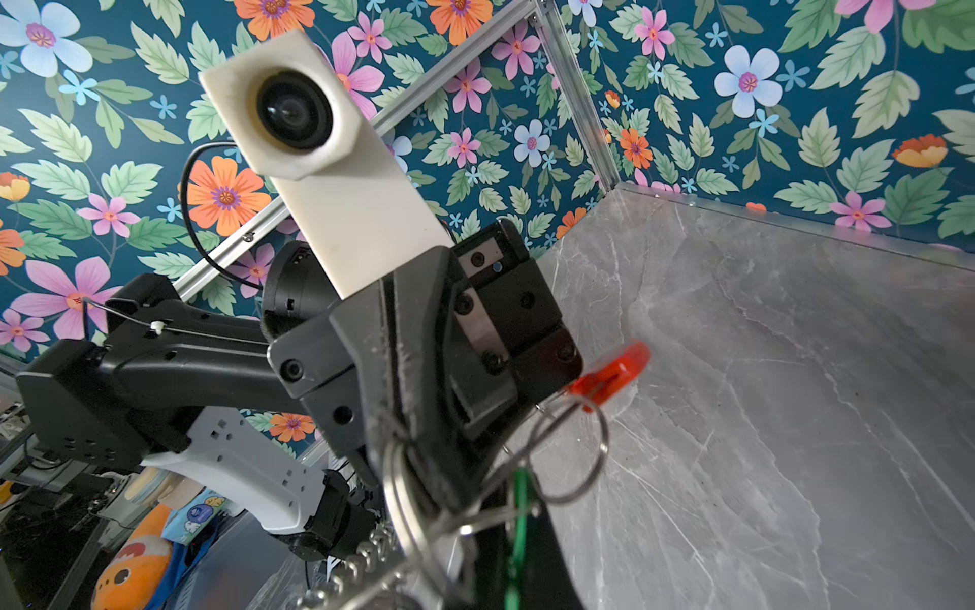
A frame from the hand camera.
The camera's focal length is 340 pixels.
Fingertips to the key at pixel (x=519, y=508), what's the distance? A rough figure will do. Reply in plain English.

It measures 17 millimeters.

